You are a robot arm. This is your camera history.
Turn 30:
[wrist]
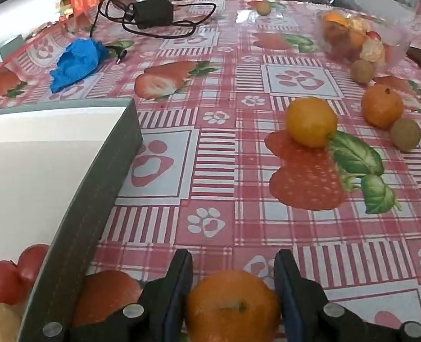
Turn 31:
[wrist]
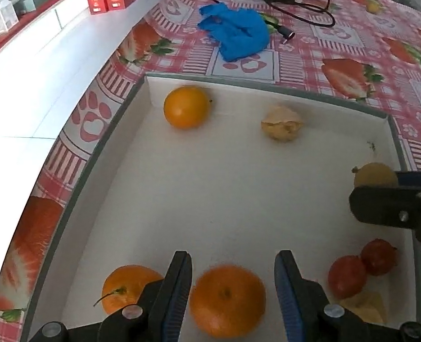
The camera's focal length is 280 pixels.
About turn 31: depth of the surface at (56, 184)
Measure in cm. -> Roughly 17.6cm from the viewpoint.
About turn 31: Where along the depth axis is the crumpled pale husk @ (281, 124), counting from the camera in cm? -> Maybe 19.6cm.
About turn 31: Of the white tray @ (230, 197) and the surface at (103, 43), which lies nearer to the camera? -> The white tray @ (230, 197) sits closer.
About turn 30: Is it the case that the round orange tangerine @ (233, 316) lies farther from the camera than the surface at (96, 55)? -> No.
